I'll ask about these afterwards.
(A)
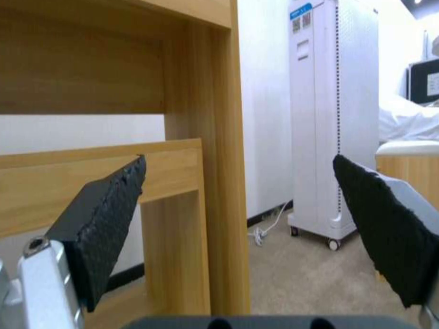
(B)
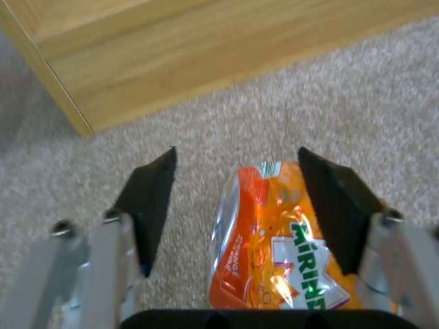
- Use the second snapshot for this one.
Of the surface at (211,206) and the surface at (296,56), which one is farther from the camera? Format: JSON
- {"value": "surface at (296,56)"}
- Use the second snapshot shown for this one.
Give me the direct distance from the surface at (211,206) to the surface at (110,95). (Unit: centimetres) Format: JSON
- {"value_cm": 16.9}
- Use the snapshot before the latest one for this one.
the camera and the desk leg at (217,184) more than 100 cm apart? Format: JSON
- {"value": false}
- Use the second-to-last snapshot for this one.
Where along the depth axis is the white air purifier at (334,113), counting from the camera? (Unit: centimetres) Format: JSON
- {"value_cm": 112.4}
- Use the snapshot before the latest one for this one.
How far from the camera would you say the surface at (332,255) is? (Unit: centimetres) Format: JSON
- {"value_cm": 121.5}
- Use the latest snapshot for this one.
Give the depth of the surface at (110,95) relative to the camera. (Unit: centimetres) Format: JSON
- {"value_cm": 27.4}
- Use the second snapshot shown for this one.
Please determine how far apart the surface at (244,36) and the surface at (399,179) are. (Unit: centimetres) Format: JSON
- {"value_cm": 19.4}
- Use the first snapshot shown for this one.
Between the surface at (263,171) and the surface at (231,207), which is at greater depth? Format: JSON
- {"value": "surface at (263,171)"}
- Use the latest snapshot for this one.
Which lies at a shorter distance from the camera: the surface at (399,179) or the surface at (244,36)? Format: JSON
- {"value": "surface at (399,179)"}
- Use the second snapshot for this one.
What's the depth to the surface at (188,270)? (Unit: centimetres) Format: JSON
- {"value_cm": 19.9}
